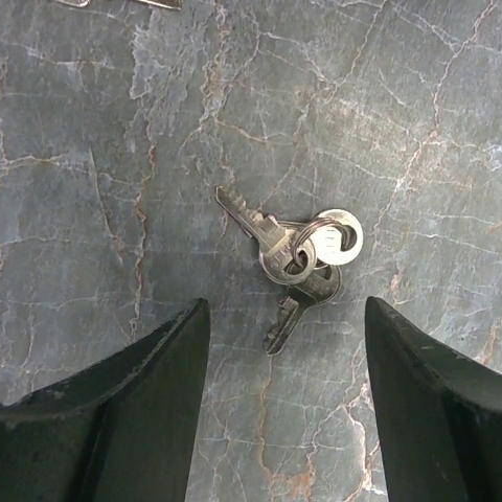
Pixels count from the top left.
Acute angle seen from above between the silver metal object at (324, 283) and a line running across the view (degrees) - 44°
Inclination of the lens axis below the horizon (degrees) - 76°
